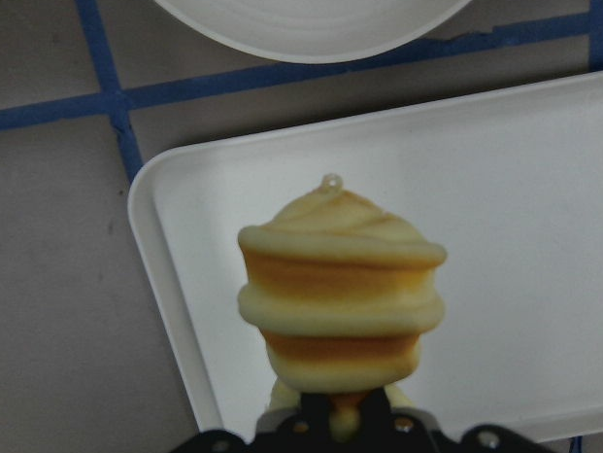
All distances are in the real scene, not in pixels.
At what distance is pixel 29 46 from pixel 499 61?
0.228 metres

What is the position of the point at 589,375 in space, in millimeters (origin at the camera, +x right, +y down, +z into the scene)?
(182, 94, 280)

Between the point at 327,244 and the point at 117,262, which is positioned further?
the point at 117,262

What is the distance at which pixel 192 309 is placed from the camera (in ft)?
0.861

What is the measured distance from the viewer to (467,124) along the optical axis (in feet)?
0.746

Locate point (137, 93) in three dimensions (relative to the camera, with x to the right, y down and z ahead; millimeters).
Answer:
(-81, -66, 223)

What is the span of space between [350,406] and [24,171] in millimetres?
211

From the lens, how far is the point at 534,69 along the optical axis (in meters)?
0.220

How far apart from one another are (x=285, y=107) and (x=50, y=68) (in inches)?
4.57

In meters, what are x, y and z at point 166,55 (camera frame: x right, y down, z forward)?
(-0.065, -0.082, 0.217)

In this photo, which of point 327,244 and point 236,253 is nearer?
point 327,244

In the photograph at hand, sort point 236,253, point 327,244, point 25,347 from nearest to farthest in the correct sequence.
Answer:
1. point 327,244
2. point 236,253
3. point 25,347

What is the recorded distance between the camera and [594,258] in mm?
253

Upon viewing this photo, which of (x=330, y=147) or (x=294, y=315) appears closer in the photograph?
(x=294, y=315)

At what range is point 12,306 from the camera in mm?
264

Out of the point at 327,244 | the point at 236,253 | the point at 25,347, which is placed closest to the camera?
the point at 327,244

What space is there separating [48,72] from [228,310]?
0.507ft

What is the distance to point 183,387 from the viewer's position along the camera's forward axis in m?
0.284

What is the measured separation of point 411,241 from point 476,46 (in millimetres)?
144

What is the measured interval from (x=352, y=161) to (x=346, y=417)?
144mm

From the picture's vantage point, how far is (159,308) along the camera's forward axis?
0.249m

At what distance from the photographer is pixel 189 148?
225 mm

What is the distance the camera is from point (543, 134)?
0.229 m
